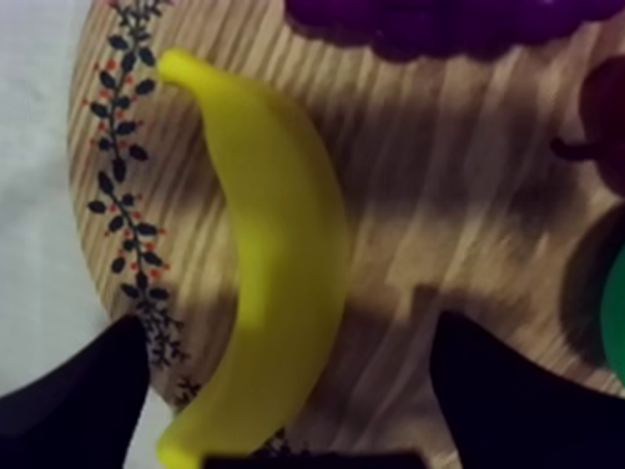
What is the true 3D distance from the banana near (276,212) to the spot at (124,212)?

0.067 metres

What is the true 3D distance from the spot at (462,109) to the spot at (30,39)?

0.173 metres

What is the true 3D distance from the spot at (114,23) to the spot at (75,141)?

0.046 metres

What is the true 3D distance from the spot at (247,85) to the spot at (382,177)?

0.056 metres

